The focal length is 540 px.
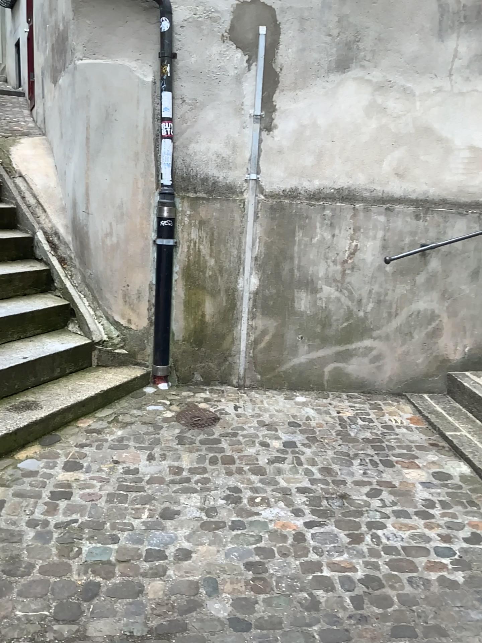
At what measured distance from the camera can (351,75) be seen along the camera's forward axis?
3453 millimetres

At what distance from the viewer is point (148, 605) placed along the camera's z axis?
189cm

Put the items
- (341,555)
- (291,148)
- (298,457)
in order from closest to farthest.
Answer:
(341,555) < (298,457) < (291,148)

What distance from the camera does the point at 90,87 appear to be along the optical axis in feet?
11.3

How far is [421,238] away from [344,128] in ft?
2.94

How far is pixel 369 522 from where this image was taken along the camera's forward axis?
93.5 inches

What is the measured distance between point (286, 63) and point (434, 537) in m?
2.84

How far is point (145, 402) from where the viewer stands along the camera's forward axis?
10.9 feet

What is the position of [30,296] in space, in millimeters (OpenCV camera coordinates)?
(-1438, -124, 3674)

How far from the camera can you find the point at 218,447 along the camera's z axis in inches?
114

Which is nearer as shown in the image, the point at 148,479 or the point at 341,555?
the point at 341,555

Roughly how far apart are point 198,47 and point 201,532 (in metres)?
2.83

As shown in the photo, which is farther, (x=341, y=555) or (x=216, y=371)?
(x=216, y=371)

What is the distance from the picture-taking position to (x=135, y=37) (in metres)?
3.33

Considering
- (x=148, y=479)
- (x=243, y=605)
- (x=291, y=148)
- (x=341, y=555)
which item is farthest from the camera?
(x=291, y=148)

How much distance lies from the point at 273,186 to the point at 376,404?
1596 mm

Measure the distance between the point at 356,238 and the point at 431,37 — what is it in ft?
4.44

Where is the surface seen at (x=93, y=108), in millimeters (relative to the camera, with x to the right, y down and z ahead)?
(-948, -1329, 3455)

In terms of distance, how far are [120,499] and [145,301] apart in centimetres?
149

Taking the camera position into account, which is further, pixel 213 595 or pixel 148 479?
pixel 148 479

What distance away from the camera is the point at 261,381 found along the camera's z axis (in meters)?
3.68

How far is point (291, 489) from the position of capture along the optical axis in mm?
2572

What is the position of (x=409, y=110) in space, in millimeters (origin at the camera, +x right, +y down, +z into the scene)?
(1109, -1336, 3518)
